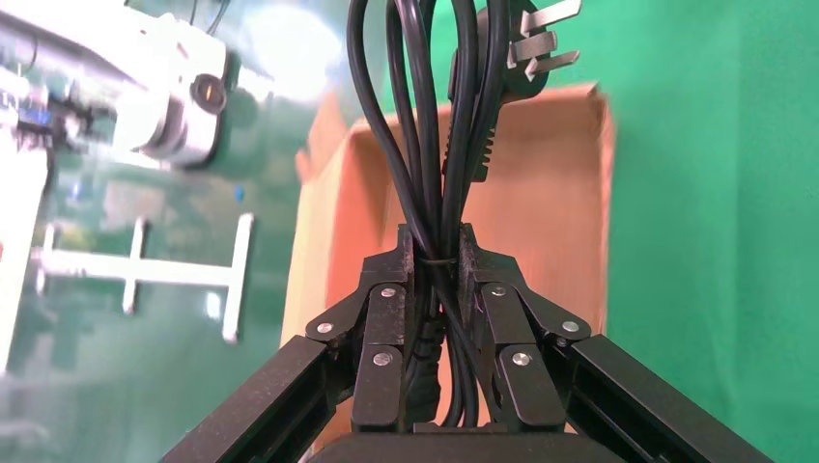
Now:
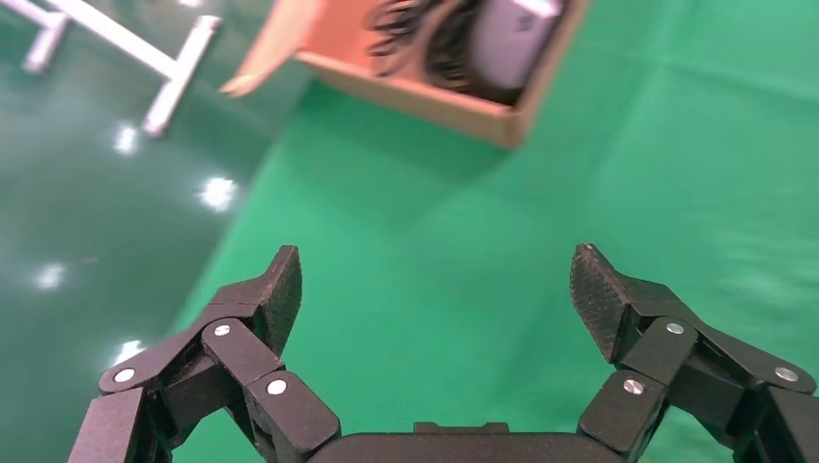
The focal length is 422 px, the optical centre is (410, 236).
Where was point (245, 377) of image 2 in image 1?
on the gripper
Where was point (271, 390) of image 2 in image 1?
on the gripper
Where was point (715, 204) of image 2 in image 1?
out of view
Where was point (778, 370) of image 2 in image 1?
on the gripper
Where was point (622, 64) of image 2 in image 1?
[670, 344]
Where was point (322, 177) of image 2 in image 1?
out of view
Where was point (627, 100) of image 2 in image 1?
[697, 398]
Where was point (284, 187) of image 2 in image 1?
out of view
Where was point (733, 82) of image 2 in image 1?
out of view
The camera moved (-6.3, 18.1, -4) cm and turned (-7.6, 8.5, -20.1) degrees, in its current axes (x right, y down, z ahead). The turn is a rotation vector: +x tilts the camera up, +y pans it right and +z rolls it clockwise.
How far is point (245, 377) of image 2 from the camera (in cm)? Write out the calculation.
Same point in image 1: it moves with the camera, so can't triangulate
Depth ≈ 8.8 cm
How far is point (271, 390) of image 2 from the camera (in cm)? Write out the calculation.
Same point in image 1: it moves with the camera, so can't triangulate
Depth ≈ 8.4 cm
